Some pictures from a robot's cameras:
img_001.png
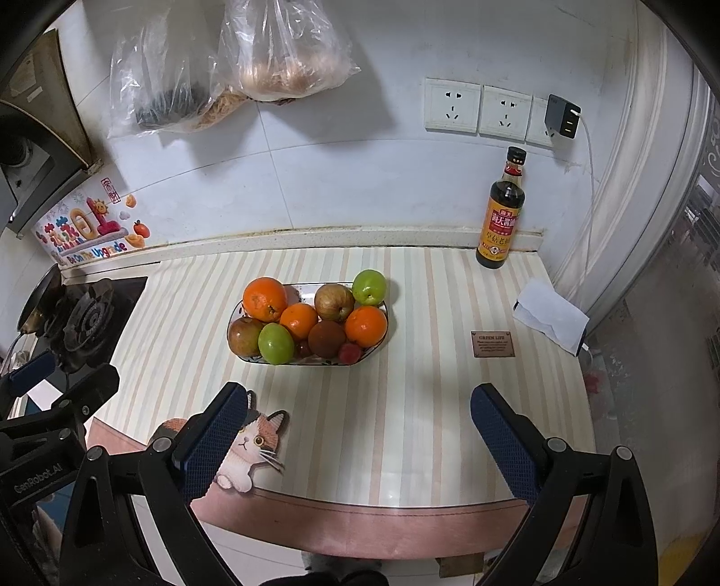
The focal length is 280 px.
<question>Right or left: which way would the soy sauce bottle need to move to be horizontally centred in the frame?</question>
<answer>left</answer>
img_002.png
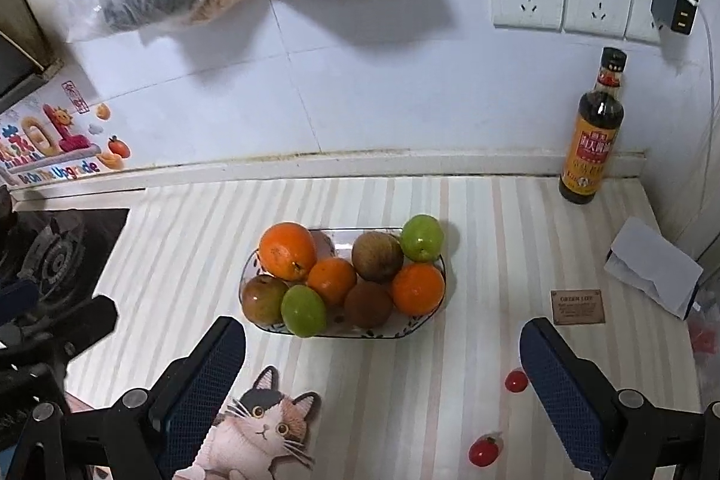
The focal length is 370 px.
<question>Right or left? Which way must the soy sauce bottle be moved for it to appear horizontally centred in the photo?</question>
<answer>left</answer>
